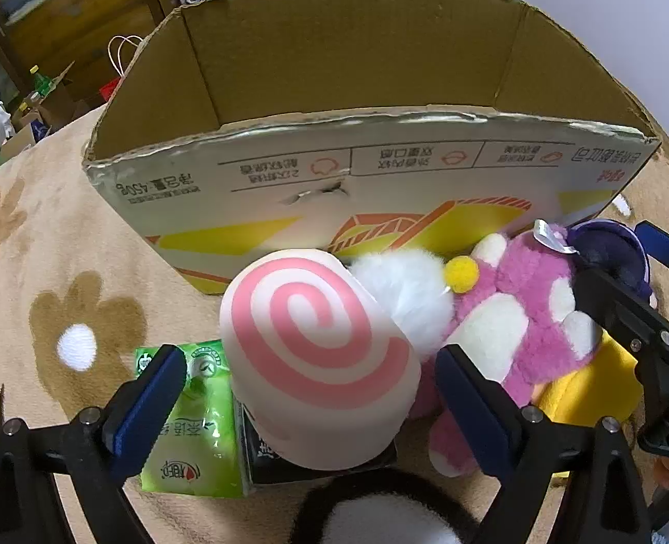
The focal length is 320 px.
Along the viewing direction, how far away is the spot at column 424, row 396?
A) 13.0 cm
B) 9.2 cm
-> A) 13.0 cm
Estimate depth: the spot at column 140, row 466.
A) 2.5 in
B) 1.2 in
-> A) 2.5 in
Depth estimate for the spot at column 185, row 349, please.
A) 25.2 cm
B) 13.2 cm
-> B) 13.2 cm
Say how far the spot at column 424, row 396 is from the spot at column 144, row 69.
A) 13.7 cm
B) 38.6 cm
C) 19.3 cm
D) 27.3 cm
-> C) 19.3 cm
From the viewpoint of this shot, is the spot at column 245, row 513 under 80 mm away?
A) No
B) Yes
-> A) No
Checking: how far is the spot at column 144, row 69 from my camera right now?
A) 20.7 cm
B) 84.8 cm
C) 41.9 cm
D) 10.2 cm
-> D) 10.2 cm
